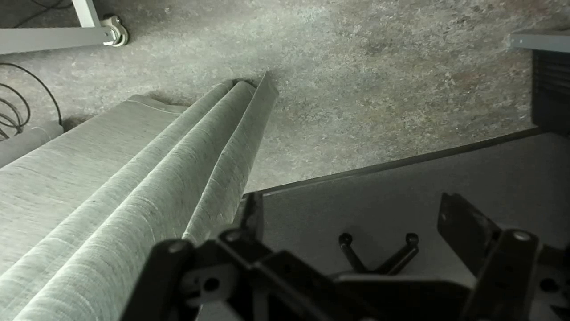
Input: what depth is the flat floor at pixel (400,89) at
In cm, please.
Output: The camera is 135.2 cm from the flat floor at pixel (400,89).
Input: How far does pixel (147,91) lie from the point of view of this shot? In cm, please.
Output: Roughly 137.9 cm.
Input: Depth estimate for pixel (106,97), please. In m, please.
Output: I'd estimate 1.394 m.
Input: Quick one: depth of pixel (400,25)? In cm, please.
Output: Approximately 125.3 cm.
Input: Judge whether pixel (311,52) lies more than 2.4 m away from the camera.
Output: No
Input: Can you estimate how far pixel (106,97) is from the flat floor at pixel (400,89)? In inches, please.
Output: Somewhere around 48.9 in.
